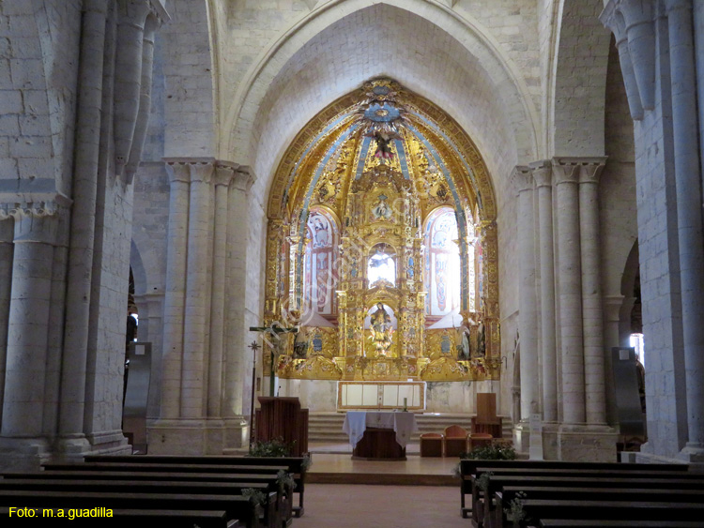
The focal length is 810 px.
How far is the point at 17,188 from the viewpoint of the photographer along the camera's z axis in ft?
28.3

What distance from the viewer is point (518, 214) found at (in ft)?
54.3

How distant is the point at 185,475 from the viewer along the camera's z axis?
683 centimetres

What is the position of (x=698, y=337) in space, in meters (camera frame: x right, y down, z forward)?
(3.54, 0.75, 8.23)

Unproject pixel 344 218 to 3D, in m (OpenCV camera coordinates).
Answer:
(-0.23, -1.45, 25.92)

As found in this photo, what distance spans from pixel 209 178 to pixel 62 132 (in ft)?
23.8

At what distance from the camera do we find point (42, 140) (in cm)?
859

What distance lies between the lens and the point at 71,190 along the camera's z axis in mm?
8883

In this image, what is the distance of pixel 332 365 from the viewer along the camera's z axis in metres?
24.8

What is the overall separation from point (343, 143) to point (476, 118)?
5.82 m

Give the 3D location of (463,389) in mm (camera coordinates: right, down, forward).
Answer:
(3292, 3723, 23828)

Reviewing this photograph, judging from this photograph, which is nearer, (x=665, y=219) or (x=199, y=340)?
(x=665, y=219)

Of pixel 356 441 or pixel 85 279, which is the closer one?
pixel 85 279

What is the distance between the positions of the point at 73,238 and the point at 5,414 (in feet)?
6.46

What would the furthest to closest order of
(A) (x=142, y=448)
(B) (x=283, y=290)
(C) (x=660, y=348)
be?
(B) (x=283, y=290) → (A) (x=142, y=448) → (C) (x=660, y=348)

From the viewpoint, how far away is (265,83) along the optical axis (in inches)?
661

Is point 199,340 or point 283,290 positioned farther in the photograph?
point 283,290

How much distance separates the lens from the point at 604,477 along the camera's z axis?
700cm

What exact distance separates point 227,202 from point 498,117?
6.45 metres

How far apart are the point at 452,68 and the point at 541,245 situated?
5.69 meters

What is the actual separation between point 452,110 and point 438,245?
6.30 metres

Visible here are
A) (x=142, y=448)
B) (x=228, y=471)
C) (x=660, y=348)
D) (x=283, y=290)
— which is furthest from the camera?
(x=283, y=290)

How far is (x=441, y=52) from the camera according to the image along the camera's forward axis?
1861 centimetres
